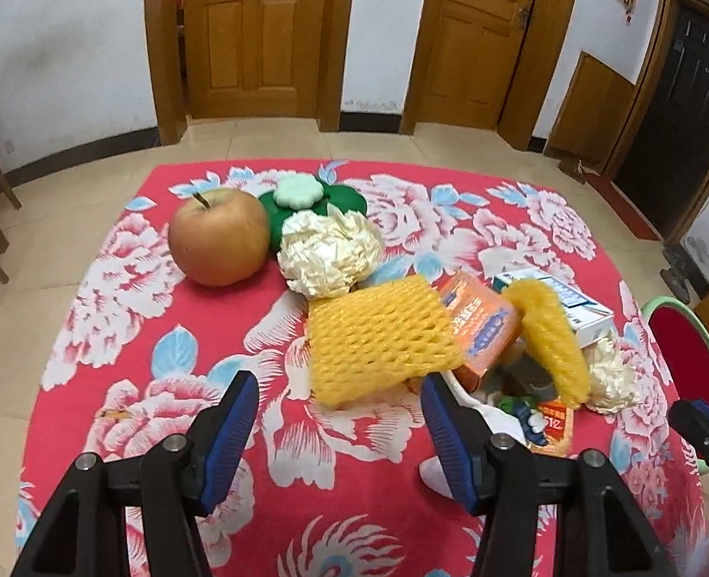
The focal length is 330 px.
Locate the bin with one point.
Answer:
(689, 351)

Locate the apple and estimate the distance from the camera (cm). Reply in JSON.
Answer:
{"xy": [218, 236], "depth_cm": 18.5}

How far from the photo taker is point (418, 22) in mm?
1237

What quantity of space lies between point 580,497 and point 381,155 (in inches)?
64.97

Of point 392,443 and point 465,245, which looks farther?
point 465,245

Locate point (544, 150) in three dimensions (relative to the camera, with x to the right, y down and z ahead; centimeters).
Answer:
(140.6, -101.2, 198.4)

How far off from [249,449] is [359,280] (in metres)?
0.12

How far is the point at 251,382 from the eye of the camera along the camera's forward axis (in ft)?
0.36

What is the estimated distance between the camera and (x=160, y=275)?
222 mm

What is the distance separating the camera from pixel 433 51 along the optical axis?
61.27 inches

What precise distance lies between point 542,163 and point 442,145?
78.8cm

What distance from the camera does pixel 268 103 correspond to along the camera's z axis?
5.462ft

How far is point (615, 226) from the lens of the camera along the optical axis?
154.1 cm

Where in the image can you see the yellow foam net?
[380, 346]

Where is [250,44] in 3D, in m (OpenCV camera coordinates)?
(-0.560, -1.346, 1.383)

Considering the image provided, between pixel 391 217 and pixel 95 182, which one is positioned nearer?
pixel 391 217

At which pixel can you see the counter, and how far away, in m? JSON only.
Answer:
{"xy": [134, 368], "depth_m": 0.171}

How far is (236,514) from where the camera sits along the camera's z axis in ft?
0.42

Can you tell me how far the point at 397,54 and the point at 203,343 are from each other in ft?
5.71

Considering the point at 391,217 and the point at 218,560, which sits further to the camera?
the point at 391,217

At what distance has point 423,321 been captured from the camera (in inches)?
6.15
